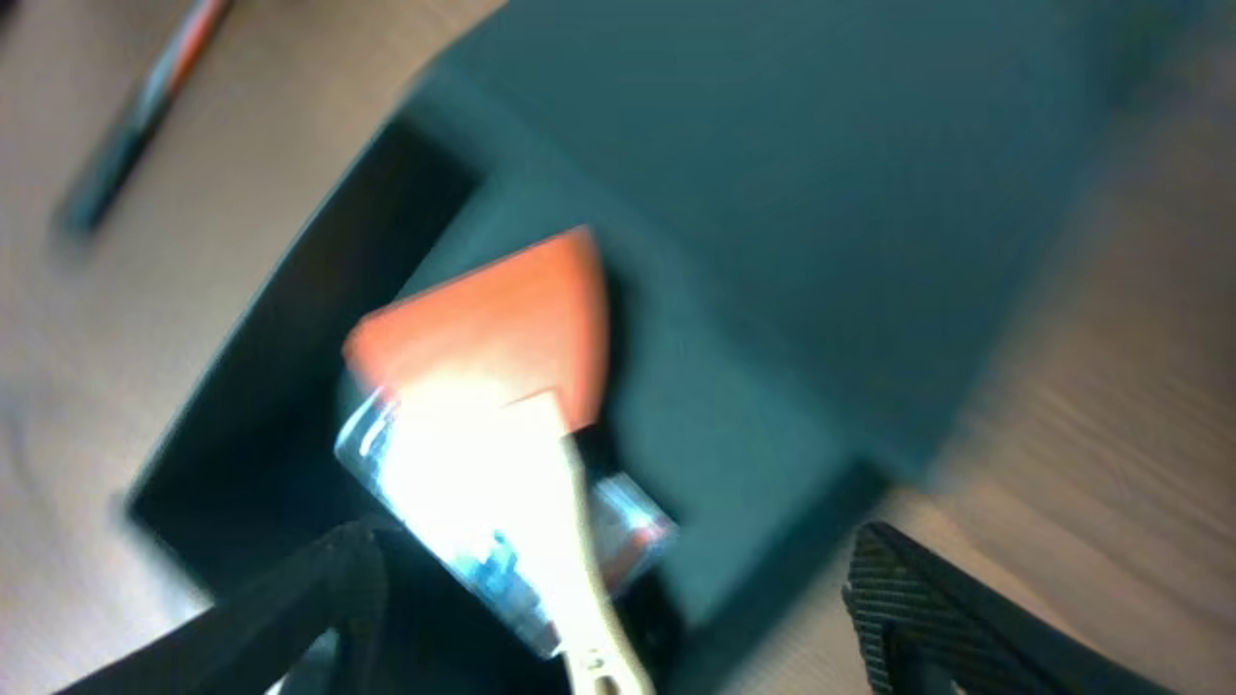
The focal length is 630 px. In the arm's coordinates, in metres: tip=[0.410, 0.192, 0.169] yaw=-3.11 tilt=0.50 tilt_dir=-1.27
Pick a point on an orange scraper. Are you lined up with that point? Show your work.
Orange scraper: at (477, 354)
Where the gripper would land: (672, 446)
Gap right in the image ~ -0.076 m
Gap up in the image ~ 0.037 m
Image right, in the arm's axes = (cos(yaw), sin(yaw)) = (cos(-3.11), sin(-3.11)) = (-1.000, -0.032)
Image up, in the arm's axes = (-sin(yaw), cos(yaw)) = (0.032, -1.000)
Move = gap right * image right + gap up * image up = -0.076 * (-1.000, -0.032) + 0.037 * (0.032, -1.000) = (0.077, -0.035) m
Target = tip + move = (0.410, 0.192) + (0.077, -0.035) = (0.487, 0.157) m
Distance to move = sqrt(0.077**2 + (-0.035)**2) = 0.085 m
Lined up (within 0.02 m)? 0.085 >= 0.02, so no
